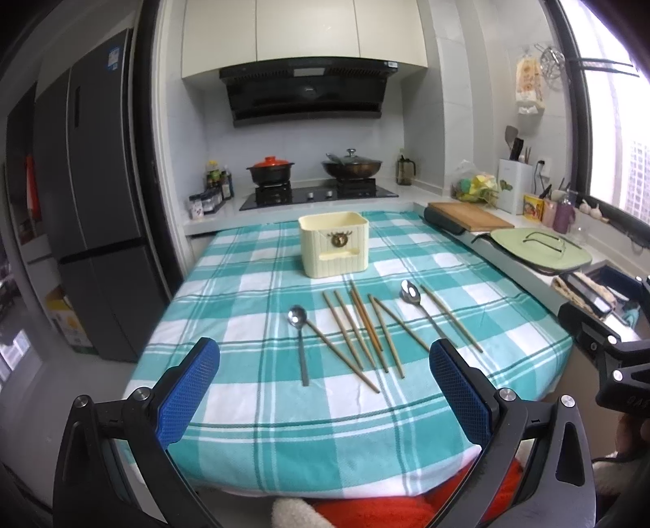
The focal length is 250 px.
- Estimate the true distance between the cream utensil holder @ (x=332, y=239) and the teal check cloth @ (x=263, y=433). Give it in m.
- My estimate is 0.420 meters.
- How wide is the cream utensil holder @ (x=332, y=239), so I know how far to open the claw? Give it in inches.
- My estimate is 6.2 inches.
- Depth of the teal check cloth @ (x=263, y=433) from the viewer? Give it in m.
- Roughly 0.256 meters from the viewpoint.
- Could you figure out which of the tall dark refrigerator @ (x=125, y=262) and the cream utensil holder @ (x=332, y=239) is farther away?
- That would be the tall dark refrigerator.
